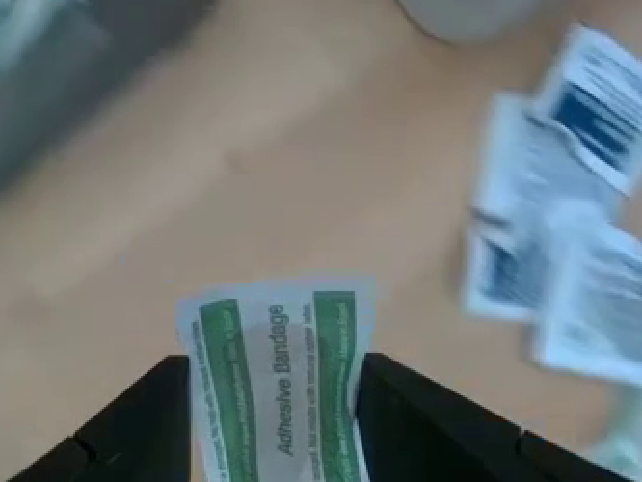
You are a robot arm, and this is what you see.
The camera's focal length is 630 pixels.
> Has point (608, 440) got more than 560 mm of space between it and the camera?
nope
> How far is point (180, 193) from point (602, 309)? (Unit: millimeters)
157
> Point (581, 261) — depth? (Unit: millimeters)
238
> Give me the depth of point (45, 105). (Unit: millimeters)
232
